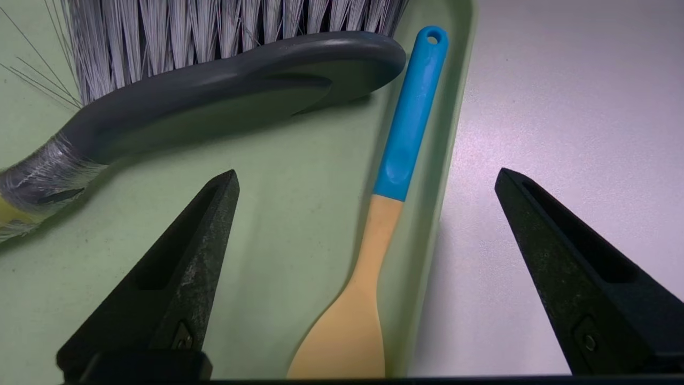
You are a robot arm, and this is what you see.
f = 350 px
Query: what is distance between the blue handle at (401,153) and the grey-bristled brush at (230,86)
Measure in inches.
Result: about 3 inches
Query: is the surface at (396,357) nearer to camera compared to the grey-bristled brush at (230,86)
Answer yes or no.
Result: no
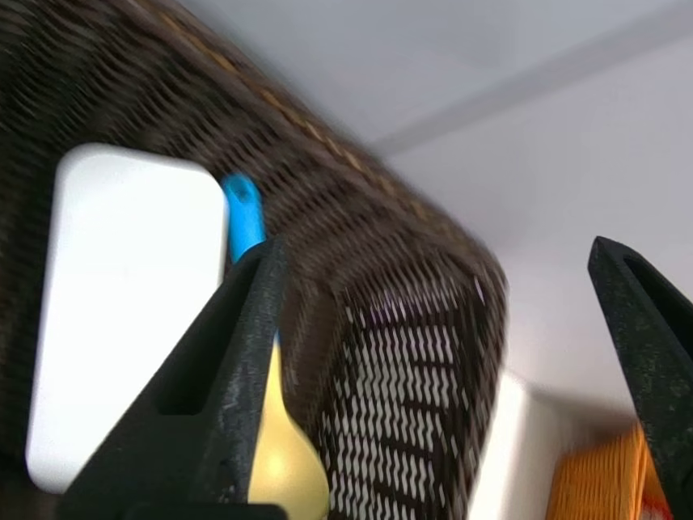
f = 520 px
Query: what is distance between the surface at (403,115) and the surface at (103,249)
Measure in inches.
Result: about 5 inches
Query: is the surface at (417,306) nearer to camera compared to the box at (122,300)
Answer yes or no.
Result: no
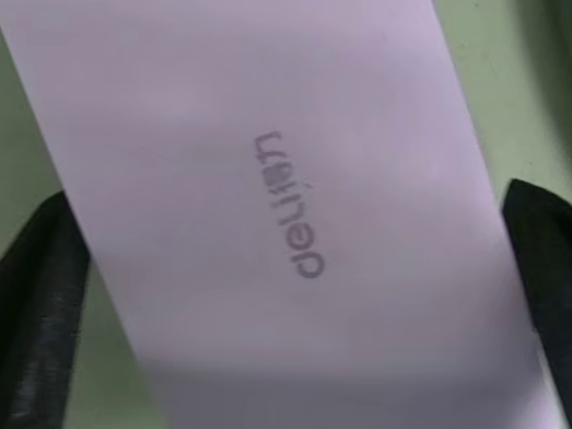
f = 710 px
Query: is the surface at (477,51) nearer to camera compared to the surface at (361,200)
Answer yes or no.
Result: no
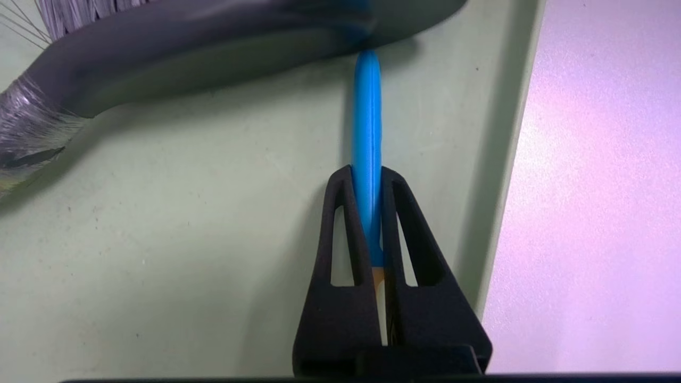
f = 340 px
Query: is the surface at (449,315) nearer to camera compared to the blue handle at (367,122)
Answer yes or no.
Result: yes
